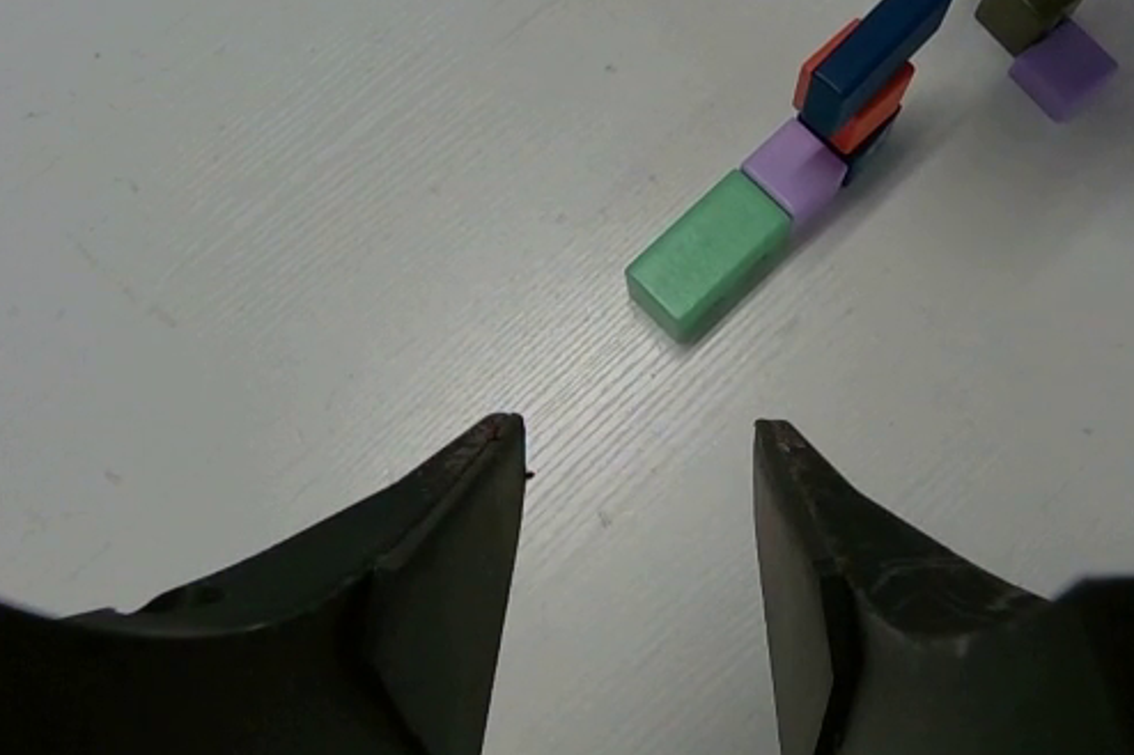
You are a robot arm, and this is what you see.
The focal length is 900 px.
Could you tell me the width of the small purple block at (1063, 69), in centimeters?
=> Somewhere near 3 centimeters.
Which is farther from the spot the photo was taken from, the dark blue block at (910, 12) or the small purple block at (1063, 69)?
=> The small purple block lies farther out.
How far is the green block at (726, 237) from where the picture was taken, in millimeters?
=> Estimated at 334 millimeters.
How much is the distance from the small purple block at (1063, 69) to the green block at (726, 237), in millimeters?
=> About 161 millimeters, straight-line.
